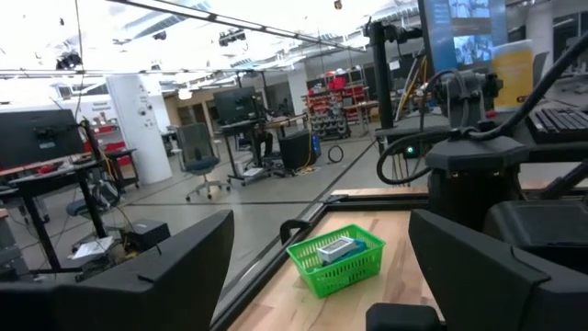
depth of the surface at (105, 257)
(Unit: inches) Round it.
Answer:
Close to 116 inches.
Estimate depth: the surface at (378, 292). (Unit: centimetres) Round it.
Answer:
That's 48 centimetres.
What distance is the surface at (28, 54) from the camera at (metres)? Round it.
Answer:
Roughly 4.57 metres from the viewpoint.
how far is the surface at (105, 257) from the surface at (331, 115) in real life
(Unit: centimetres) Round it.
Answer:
Looks like 423 centimetres.
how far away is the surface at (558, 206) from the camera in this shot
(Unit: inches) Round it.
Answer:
Close to 6 inches.
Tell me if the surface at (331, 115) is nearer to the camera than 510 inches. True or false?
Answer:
true
